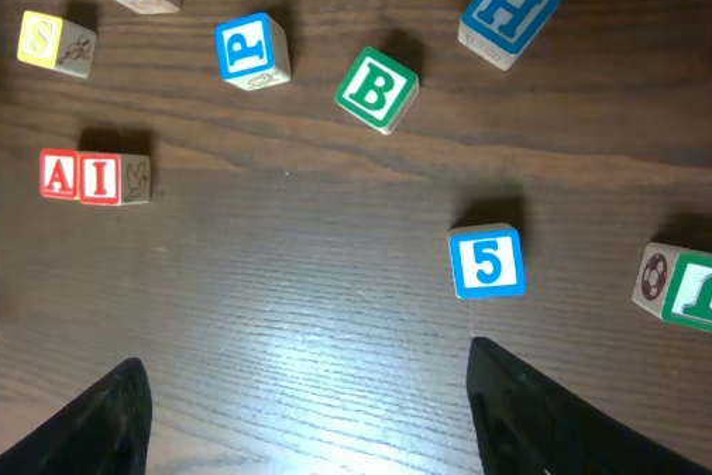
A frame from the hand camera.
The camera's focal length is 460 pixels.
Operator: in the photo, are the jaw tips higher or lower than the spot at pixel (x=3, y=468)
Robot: Higher.
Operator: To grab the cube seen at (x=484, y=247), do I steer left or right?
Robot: right
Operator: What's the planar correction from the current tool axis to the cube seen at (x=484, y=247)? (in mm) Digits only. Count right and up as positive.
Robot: [87, -27]
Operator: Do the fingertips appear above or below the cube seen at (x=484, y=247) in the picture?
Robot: Below.
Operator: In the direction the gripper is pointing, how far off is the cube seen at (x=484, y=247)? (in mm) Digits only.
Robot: 113
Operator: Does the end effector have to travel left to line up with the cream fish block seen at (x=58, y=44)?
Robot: Yes.
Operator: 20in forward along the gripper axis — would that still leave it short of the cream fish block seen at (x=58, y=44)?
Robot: No.
